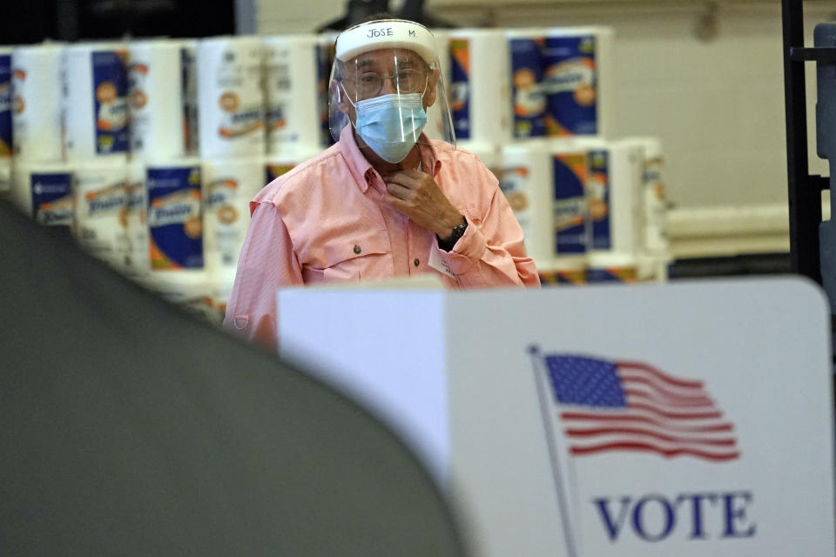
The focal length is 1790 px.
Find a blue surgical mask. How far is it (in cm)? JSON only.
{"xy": [391, 124], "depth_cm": 318.3}
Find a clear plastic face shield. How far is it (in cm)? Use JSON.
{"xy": [389, 89], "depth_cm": 320.4}
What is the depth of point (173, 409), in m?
1.718
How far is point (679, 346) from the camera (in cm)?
202.9
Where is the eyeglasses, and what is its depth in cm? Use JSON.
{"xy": [397, 80], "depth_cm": 321.0}
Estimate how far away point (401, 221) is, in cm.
318.6
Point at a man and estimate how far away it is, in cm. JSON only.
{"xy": [379, 191], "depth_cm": 318.6}
